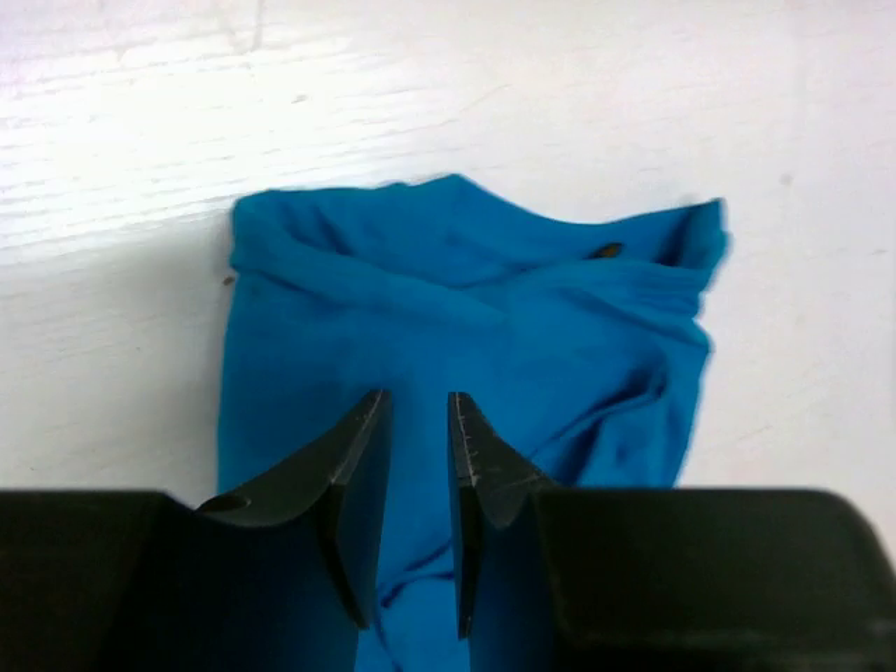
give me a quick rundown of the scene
A rumpled blue cloth is lying on a pale, white-ish surface with visible grain lines. Two dark gripper fingers come in from the bottom of the frame, over the lower part of the cloth. The surface around it is otherwise mostly clear, with a few small marks.
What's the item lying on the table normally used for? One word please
Wiping
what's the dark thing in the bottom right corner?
one of the gripper's fingers
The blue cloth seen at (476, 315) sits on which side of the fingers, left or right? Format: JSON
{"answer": "right"}
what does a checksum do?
It's a small value computed from data so you can check whether the data was changed or corrupted.
